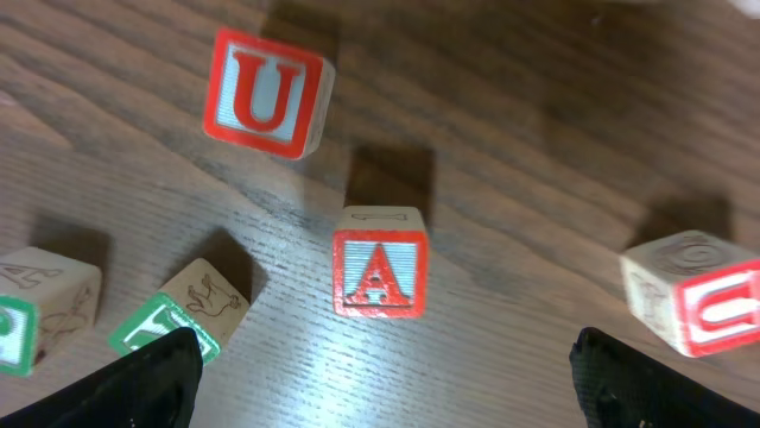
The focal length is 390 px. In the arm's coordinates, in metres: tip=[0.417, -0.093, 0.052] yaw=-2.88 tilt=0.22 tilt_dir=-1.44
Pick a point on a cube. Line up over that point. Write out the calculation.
Cube: at (49, 283)
Where the gripper would land: (377, 297)
Offset right in the picture ≈ -0.117 m
Offset up in the picture ≈ -0.003 m
Picture right, in the arm's axes = (cos(yaw), sin(yaw)) = (cos(-2.88), sin(-2.88)) = (-0.966, -0.259)
Picture up, in the arm's axes = (-sin(yaw), cos(yaw)) = (0.259, -0.966)
Move = offset right × picture right + offset up × picture up = -0.117 × (-0.966, -0.259) + (-0.003) × (0.259, -0.966) = (0.112, 0.033) m
Target = tip + move = (0.417, -0.093) + (0.112, 0.033) = (0.529, -0.060) m
Length of the move = √(0.112² + 0.033²) = 0.117 m
Lined up to begin with (within 0.02 m)? 0.117 ≥ 0.02, so no
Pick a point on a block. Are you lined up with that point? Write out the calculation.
Block: at (270, 81)
Where the gripper would land: (377, 297)
Offset right in the picture ≈ -0.030 m
Offset up in the picture ≈ 0.065 m
Picture right, in the arm's axes = (cos(yaw), sin(yaw)) = (cos(-2.88), sin(-2.88)) = (-0.966, -0.259)
Picture up, in the arm's axes = (-sin(yaw), cos(yaw)) = (0.259, -0.966)
Move = offset right × picture right + offset up × picture up = -0.030 × (-0.966, -0.259) + 0.065 × (0.259, -0.966) = (0.046, -0.055) m
Target = tip + move = (0.417, -0.093) + (0.046, -0.055) = (0.463, -0.148) m
Length of the move = √(0.046² + (-0.055)²) = 0.072 m
Lined up (within 0.02 m)? 0.072 ≥ 0.02, so no
